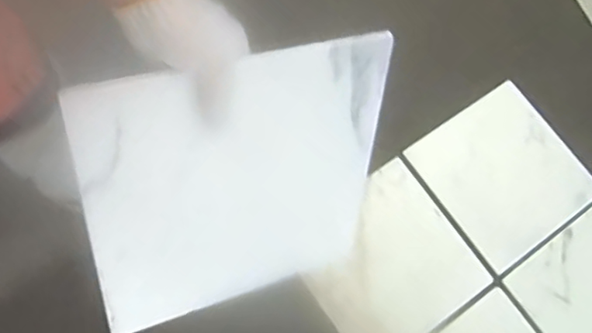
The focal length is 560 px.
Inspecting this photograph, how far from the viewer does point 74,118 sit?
0.43 metres

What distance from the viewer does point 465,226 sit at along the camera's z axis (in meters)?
1.08

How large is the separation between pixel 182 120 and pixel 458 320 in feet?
2.46

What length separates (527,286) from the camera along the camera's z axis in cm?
104.8

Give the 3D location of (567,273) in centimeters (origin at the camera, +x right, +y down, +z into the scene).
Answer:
(51.2, 20.3, 106.3)

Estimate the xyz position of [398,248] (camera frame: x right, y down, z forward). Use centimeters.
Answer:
(19.4, 15.5, 106.5)

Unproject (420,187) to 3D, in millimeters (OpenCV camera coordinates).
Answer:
(243, 42, 1101)

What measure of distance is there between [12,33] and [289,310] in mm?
672

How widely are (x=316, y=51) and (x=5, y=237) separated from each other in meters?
0.72

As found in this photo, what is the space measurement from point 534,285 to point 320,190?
637 millimetres

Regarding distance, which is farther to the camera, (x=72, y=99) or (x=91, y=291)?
(x=91, y=291)

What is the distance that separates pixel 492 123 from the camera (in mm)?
1154

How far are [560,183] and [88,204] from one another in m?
0.94

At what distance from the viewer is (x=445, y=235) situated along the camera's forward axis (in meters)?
1.07

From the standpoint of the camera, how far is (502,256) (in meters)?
1.06

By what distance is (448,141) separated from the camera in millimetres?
1136

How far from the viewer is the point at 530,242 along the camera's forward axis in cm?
107.4

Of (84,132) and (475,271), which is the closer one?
(84,132)

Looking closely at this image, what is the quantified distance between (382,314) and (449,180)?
0.29 m

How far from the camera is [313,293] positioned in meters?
1.02

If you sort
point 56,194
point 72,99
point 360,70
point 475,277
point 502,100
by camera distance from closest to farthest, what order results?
point 72,99 < point 360,70 < point 56,194 < point 475,277 < point 502,100

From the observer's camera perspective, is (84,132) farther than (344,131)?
No

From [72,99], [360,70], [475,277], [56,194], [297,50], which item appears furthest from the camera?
[475,277]
